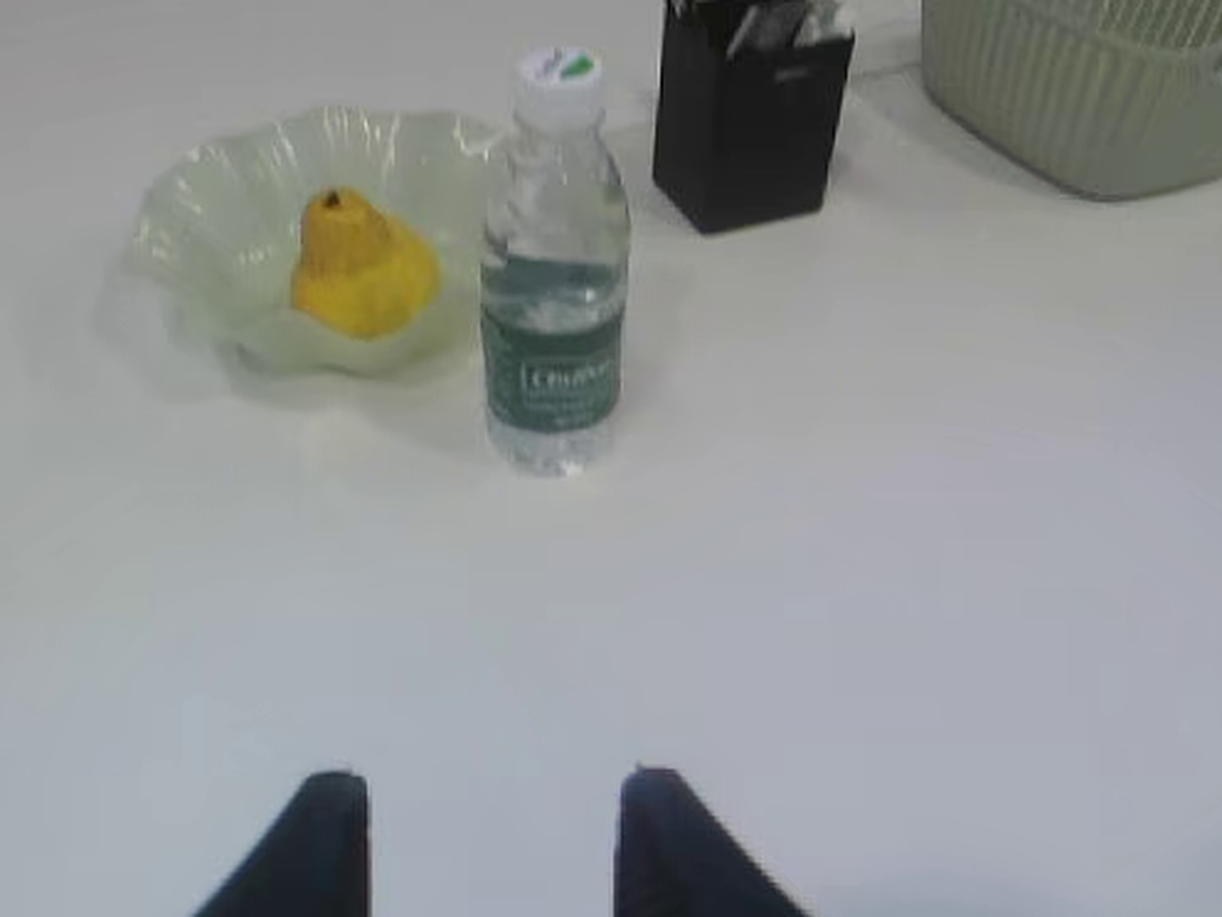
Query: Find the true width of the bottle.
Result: About 5.6cm
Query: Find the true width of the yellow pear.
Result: About 6.6cm
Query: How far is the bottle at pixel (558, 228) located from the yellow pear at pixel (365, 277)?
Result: About 13.8cm
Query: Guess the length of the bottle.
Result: About 17.6cm
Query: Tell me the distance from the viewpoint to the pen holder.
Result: About 63.0cm
